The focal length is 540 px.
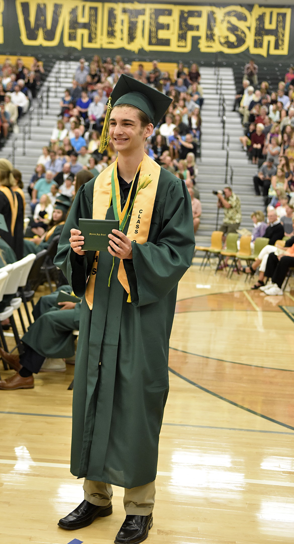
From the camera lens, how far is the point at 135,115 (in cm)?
236

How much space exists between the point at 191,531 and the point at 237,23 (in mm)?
22491

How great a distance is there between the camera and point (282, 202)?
38.1ft

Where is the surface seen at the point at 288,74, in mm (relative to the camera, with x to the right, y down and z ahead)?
(5005, -7002, 19266)

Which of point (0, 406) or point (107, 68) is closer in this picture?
point (0, 406)

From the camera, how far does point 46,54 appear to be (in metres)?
22.8

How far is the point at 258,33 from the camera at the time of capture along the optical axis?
857 inches

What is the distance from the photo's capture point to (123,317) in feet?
7.82

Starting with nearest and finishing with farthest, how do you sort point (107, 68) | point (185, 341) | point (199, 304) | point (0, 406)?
1. point (0, 406)
2. point (185, 341)
3. point (199, 304)
4. point (107, 68)

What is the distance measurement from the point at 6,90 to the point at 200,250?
1010 centimetres

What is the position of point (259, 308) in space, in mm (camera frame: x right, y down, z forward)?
(1689, 548, 8141)

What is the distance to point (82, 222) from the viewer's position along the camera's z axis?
2.22 metres

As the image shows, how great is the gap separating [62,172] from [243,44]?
11.6m

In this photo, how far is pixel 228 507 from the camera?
2775mm

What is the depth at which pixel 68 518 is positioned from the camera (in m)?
2.50

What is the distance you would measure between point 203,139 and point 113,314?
16.1 m

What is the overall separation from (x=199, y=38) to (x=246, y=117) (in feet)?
20.0

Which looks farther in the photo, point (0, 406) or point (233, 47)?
point (233, 47)

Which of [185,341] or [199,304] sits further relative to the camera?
[199,304]

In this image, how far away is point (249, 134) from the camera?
55.2ft

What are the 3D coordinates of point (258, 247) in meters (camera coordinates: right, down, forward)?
(2.16, -0.48, 10.55)

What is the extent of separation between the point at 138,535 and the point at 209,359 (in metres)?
3.17

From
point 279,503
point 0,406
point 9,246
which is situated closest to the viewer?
point 279,503
